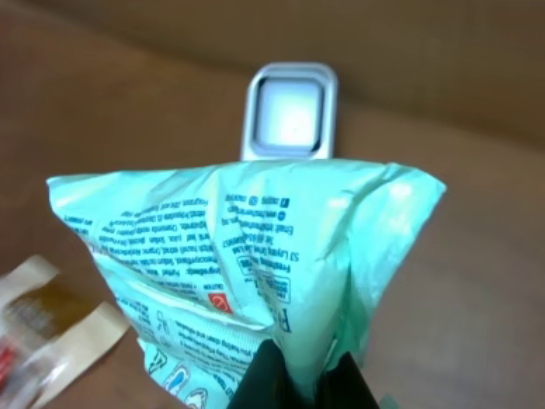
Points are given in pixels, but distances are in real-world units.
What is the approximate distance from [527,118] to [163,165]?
0.412 m

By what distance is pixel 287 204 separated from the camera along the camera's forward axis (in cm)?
8.7

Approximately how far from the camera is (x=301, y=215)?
3.32 inches

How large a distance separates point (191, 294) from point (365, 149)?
16.67 inches

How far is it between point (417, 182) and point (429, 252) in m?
0.387

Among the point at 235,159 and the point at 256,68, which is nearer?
the point at 235,159

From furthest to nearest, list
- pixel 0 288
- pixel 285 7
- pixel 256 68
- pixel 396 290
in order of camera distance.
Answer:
pixel 256 68, pixel 0 288, pixel 285 7, pixel 396 290

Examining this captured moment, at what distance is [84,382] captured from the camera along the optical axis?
18.63 inches

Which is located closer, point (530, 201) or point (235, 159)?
point (530, 201)

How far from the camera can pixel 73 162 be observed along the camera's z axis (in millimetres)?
595

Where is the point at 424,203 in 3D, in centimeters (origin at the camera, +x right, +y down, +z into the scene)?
(2.8, 0.0, 8.2)

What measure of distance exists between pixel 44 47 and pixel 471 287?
676 mm

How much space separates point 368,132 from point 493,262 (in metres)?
0.195

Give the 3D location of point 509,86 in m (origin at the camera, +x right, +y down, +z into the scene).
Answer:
(0.235, -0.117, 0.430)

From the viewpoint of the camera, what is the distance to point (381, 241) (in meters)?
0.084

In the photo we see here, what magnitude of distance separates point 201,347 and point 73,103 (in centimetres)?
60.4

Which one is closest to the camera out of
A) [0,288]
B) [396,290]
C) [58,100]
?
[396,290]

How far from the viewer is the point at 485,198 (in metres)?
0.451

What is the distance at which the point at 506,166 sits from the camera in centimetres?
45.9

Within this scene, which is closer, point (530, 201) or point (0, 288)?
point (530, 201)

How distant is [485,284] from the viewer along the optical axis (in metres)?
0.417

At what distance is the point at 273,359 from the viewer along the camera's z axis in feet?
0.274

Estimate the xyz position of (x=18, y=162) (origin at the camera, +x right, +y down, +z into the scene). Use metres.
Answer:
(-0.326, -0.055, 0.616)
